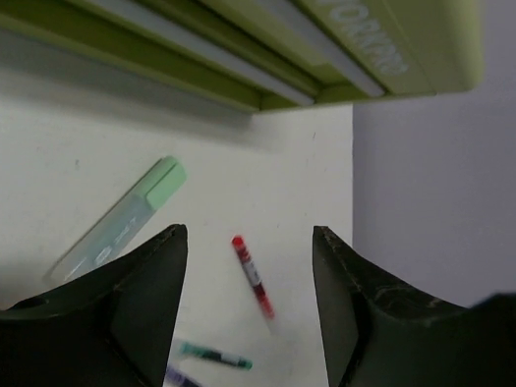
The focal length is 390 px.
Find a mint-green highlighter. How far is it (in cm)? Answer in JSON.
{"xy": [102, 245], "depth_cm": 23.4}
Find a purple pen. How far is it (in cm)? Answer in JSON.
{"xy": [174, 375], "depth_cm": 29.6}
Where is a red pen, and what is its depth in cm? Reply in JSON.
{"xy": [246, 260], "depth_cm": 38.1}
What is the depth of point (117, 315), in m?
0.079
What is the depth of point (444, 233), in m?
0.641
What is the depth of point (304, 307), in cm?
50.7
